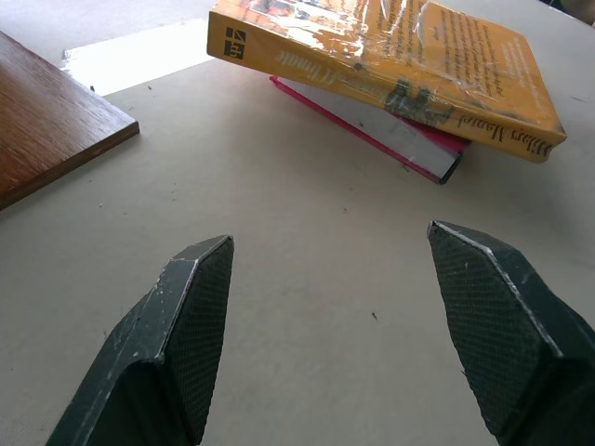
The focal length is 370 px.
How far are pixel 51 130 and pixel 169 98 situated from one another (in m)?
0.07

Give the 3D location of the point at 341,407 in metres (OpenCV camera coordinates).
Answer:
(0.017, 0.069, 0.138)

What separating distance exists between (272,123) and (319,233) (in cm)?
9.0

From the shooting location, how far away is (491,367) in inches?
2.82

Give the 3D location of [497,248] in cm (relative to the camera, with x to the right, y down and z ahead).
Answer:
(4.1, 0.5, 7.5)

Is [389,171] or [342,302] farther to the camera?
[389,171]

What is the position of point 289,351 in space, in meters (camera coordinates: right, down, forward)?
(-0.003, 0.051, 0.146)

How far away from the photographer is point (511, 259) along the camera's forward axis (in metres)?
0.07

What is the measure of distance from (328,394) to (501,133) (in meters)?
0.17

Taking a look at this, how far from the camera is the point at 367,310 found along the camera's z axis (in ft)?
0.54

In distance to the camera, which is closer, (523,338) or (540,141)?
(523,338)

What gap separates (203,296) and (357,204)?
14.5cm

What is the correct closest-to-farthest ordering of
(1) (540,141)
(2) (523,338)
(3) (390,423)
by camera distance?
(2) (523,338) < (3) (390,423) < (1) (540,141)

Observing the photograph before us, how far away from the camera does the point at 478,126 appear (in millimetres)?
209

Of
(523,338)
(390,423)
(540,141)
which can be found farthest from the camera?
(540,141)

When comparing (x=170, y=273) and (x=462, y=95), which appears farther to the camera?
(x=462, y=95)

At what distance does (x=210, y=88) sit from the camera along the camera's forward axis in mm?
246

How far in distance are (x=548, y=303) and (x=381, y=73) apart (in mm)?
167

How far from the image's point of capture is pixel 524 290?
2.58 inches

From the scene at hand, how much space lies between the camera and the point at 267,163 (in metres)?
0.21

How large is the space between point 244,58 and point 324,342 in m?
0.16

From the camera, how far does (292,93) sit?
0.25m

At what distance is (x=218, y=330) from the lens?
8.6 centimetres
